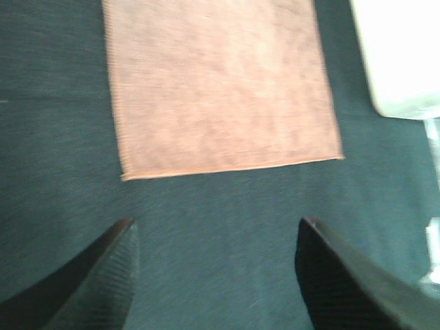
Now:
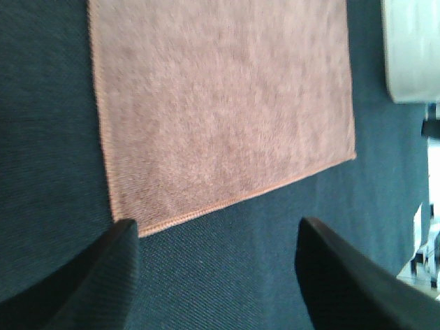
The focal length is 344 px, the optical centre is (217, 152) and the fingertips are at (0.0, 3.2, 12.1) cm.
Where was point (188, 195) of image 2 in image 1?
[178, 158]
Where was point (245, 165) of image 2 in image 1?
[226, 145]
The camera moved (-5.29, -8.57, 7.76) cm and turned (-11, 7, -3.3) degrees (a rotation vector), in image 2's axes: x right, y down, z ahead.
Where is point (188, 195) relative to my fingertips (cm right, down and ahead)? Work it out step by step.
Same point in image 1: (178, 158)
Lens distortion: small
Corrected for the turn = (178, 158) rotated by (11, -7, 3.3) degrees = (135, 87)
Shift in y = 87 - 195 = -108 px
Pixels from centre = 87 - 152 = -65 px
Depth = (focal length · move down - pixels from centre · move ahead) / shift = (344 · (-8.57) - (-65) · 7.76) / (-108) = (-2948.08 - (-504.4)) / (-108) = -2443.68 / (-108) = 22.6 cm
Right of the camera = (x - centre x) · depth / focal length = (188 - 217) · 22.6 / 344 = -1.9 cm
Down from the camera = (y - centre y) · depth / focal length = (195 - 152) · 22.6 / 344 = 2.8 cm
From the fingertips = (right, down, depth) - fingertips = (-1.9, 2.8, 22.6) - (0.0, 3.2, 12.1) = (-1.9, -0.4, 10.5) cm
Between the fingers? no
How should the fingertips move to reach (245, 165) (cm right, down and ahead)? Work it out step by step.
Same point in image 1: (226, 145)
Lens distortion: small
Corrected for the turn = (226, 145) rotated by (11, -7, 3.3) degrees = (186, 77)
Shift in y = 77 - 165 = -88 px
Pixels from centre = 77 - 152 = -75 px
Depth = (focal length · move down - pixels from centre · move ahead) / shift = (344 · (-8.57) - (-75) · 7.76) / (-88) = (-2948.08 - (-582)) / (-88) = -2366.08 / (-88) = 26.9 cm
Right of the camera = (x - centre x) · depth / focal length = (245 - 217) · 26.9 / 344 = 2.2 cm
Down from the camera = (y - centre y) · depth / focal length = (165 - 152) · 26.9 / 344 = 1.0 cm
From the fingertips = (right, down, depth) - fingertips = (2.2, 1.0, 26.9) - (0.0, 3.2, 12.1) = (2.2, -2.2, 14.8) cm
Between the fingers? no
